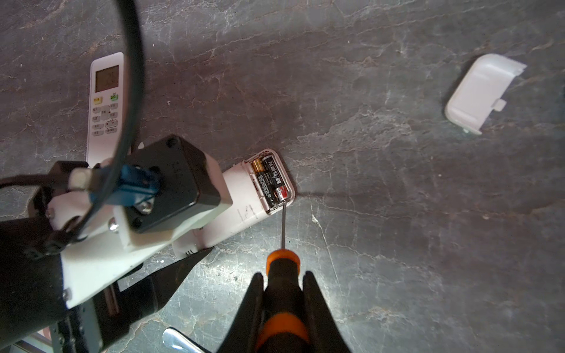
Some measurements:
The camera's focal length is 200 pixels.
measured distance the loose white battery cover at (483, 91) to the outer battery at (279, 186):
0.174 m
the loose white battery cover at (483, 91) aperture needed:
0.036 m
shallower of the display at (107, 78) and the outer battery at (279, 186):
the outer battery
